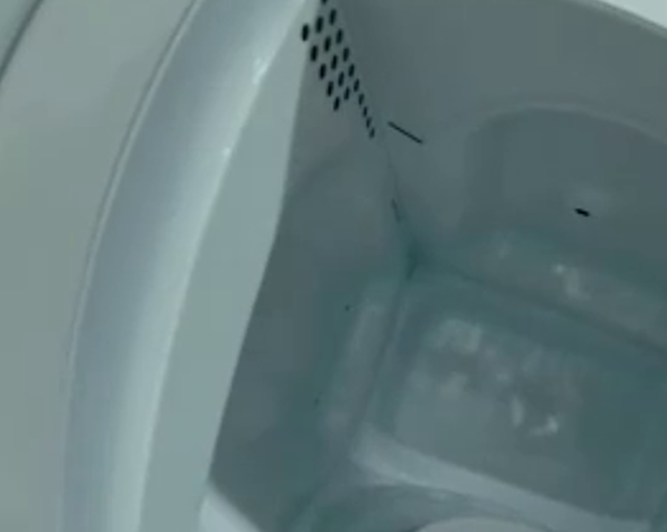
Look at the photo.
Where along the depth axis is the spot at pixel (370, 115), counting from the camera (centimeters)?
12.1 cm
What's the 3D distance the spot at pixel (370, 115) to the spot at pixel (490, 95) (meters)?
0.037 m
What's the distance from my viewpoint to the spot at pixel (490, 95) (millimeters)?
98 mm
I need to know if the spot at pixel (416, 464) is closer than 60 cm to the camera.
Yes
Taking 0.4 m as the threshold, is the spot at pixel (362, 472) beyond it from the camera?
No
